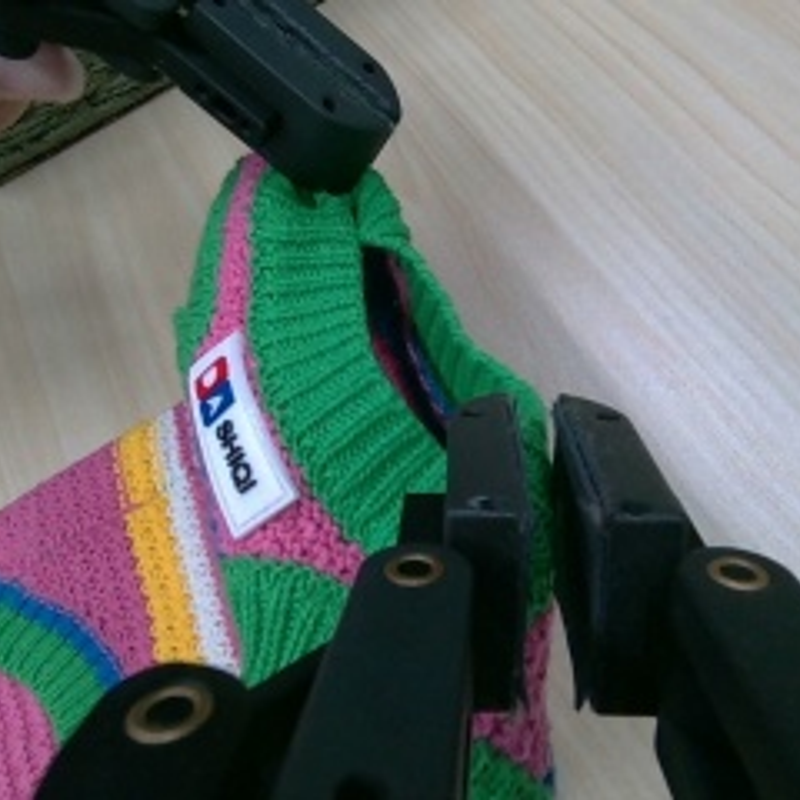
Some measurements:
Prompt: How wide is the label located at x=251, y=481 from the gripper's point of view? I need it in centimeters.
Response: approximately 1.2 cm

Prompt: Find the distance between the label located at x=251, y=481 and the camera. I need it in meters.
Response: approximately 0.127 m

